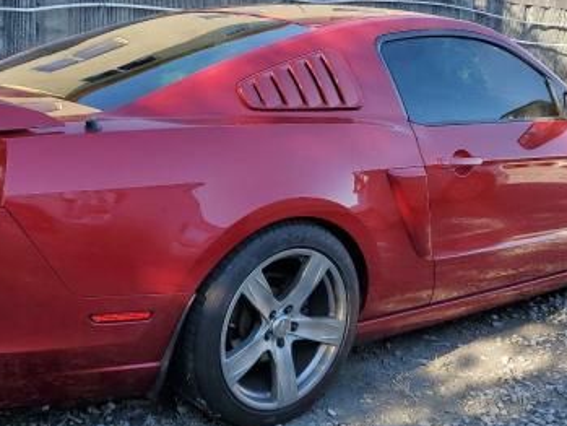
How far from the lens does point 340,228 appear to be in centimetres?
323

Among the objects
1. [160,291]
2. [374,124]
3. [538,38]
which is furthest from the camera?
[538,38]

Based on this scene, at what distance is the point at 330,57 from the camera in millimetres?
3400

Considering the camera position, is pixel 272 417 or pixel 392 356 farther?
pixel 392 356

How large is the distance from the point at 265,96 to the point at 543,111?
1.63m

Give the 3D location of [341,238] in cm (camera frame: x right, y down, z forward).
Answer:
(21, 9, 328)

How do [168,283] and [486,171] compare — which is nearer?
[168,283]

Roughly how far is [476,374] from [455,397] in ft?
0.84

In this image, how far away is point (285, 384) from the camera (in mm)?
3148

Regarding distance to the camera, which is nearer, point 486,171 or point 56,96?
point 56,96

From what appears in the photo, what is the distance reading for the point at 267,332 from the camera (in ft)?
10.1

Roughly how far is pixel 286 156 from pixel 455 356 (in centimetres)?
140

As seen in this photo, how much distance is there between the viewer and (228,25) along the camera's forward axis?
367cm

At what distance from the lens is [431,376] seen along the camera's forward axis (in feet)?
12.2

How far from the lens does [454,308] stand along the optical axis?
12.5 feet

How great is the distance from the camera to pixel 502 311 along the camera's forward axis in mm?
4527

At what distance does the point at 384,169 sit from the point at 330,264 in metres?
0.43

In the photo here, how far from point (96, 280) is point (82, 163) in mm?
351

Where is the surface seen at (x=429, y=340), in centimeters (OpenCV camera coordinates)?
(66, 58, 409)

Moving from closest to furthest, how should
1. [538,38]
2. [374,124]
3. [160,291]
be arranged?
[160,291], [374,124], [538,38]

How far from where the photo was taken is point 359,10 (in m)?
3.98

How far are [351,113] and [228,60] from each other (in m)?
0.51

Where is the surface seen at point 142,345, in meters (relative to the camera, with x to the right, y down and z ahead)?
(-0.44, 0.42, 2.85)
